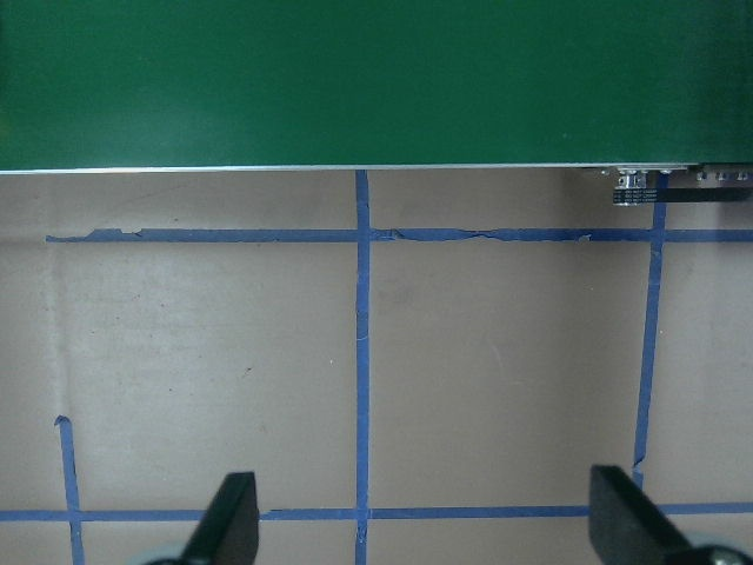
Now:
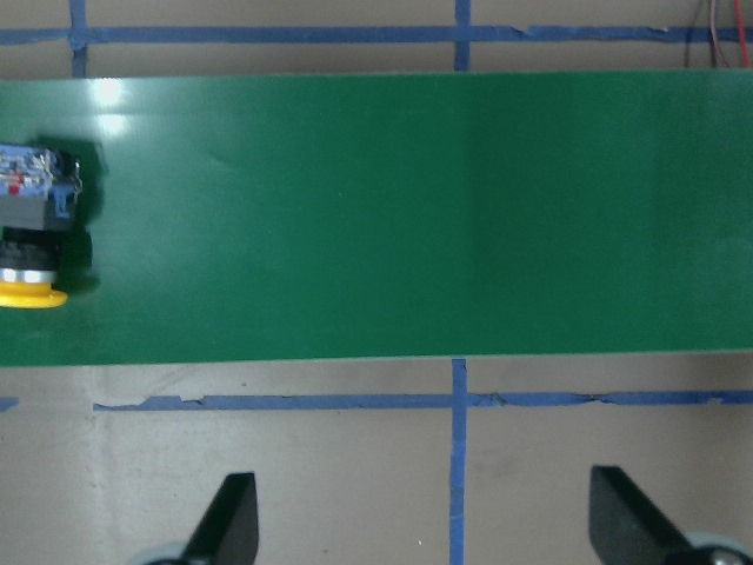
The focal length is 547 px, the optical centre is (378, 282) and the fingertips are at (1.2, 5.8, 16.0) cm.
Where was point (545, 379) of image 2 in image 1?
[437, 217]
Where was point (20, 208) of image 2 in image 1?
out of view
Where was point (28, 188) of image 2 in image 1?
out of view
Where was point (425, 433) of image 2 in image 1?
[334, 264]
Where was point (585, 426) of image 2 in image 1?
[472, 259]
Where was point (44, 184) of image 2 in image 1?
out of view
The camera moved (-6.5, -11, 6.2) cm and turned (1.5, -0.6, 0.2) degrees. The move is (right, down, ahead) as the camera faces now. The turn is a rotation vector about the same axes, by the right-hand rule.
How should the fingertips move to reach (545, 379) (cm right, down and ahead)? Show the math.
Same point in image 1: (437, 217)
Lens distortion: small
Corrected for the turn = (437, 217) rotated by (-1.5, 0.6, -0.2) degrees = (442, 231)
Disparity in y = 231 - 379 = -148 px
Pixels from centre = 231 - 282 = -51 px
Depth = (focal length · move down - pixels from centre · move ahead) / disparity = (547 · (-11) - (-51) · 6.2) / (-148) = (-6017 - (-316.2)) / (-148) = -5700.8 / (-148) = 38.5 cm
Right of the camera = (x - centre x) · depth / focal length = (545 - 378) · 38.5 / 547 = 11.8 cm
Down from the camera = (y - centre y) · depth / focal length = (379 - 282) · 38.5 / 547 = 6.8 cm
Offset = (right, down, depth) - fingertips = (11.8, 6.8, 38.5) - (1.2, 5.8, 16.0) = (10.6, 1.0, 22.5) cm
Would closing now pinch that exact spot? no
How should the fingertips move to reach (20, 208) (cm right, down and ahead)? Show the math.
Same point in image 1: out of view, so can't triangulate
Depth by eye ≈ 27.3 cm
Right of the camera = (x - centre x) · depth / focal length = (20 - 378) · 27.3 / 547 = -17.9 cm
Down from the camera = (y - centre y) · depth / focal length = (208 - 282) · 27.3 / 547 = -3.7 cm
Offset = (right, down, depth) - fingertips = (-17.9, -3.7, 27.3) - (1.2, 5.8, 16.0) = (-19.1, -9.5, 11.3) cm
Would closing now pinch that exact spot? no
